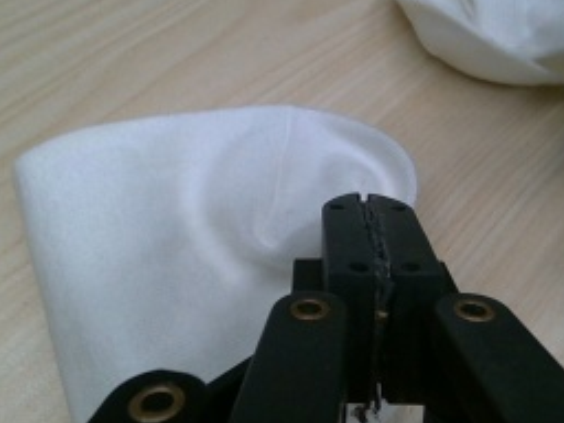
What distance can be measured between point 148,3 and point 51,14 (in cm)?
3.4

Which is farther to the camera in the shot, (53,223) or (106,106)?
(106,106)

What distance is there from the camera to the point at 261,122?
0.436 ft

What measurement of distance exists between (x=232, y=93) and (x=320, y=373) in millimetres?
120

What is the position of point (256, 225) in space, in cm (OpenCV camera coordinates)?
(-0.6, 0.3, 11.3)

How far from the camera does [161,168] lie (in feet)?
0.40

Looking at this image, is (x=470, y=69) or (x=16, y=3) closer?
(x=470, y=69)

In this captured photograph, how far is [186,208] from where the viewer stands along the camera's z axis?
0.12 meters

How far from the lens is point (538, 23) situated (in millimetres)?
149

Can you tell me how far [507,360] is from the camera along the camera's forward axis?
0.191 feet

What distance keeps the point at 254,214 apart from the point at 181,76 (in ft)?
0.24

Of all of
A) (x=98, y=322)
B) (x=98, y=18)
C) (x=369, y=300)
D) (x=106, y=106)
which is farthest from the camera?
(x=98, y=18)

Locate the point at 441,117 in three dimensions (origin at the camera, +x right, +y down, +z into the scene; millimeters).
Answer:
(54, -32, 157)

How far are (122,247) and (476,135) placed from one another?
0.374 ft

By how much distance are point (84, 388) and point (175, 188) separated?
0.05 meters

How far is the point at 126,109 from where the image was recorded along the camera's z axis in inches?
6.18

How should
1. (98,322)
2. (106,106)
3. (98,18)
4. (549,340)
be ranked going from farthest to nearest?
(98,18), (106,106), (549,340), (98,322)

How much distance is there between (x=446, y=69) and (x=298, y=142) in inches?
2.96

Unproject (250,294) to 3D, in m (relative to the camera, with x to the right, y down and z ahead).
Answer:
(-0.007, 0.018, 0.105)

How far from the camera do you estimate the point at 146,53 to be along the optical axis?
169mm

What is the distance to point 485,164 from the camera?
0.15 metres

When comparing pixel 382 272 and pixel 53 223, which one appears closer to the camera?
pixel 382 272

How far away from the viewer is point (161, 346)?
0.10m
